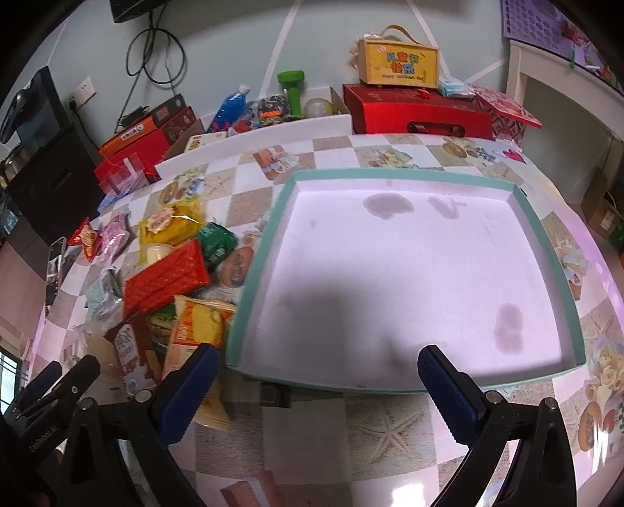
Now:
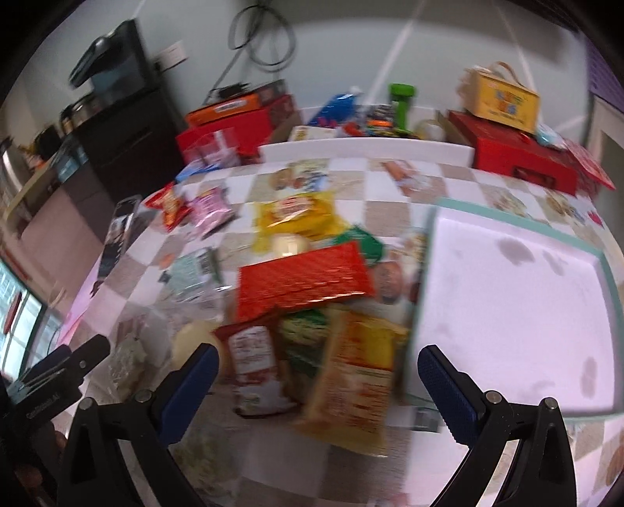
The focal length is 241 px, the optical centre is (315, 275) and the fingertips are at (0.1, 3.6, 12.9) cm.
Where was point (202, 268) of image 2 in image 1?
[104, 288]
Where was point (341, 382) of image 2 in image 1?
[175, 360]
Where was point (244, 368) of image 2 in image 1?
[124, 360]
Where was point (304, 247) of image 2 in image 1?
[167, 252]
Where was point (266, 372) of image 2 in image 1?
[134, 360]
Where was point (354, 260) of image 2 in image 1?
[193, 255]
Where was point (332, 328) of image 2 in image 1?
[177, 316]
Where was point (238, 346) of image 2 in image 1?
[119, 344]
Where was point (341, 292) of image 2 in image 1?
[183, 284]
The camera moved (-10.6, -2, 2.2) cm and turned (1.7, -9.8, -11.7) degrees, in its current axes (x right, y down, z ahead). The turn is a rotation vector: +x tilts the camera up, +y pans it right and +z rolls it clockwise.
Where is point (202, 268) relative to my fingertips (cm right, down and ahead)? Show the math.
Same point in image 1: (104, 288)
Lens distortion: too large to triangulate
Depth ~ 24.0 cm
Right of the camera ~ -12.3 cm
Down from the camera ~ -0.7 cm
From the fingertips = (right, down, depth) - fingertips = (-12.3, -0.7, 24.0) - (0.1, 3.6, 12.9) = (-12.4, -4.3, 11.1) cm
Between the fingers? no
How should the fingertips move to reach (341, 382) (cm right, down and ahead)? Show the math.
Same point in image 1: (175, 360)
Lens distortion: too large to triangulate
Depth ~ 14.2 cm
Right of the camera ~ 1.6 cm
Down from the camera ~ 6.8 cm
From the fingertips = (right, down, depth) - fingertips = (1.6, 6.8, 14.2) - (0.1, 3.6, 12.9) = (1.5, 3.2, 1.3) cm
Between the fingers? no
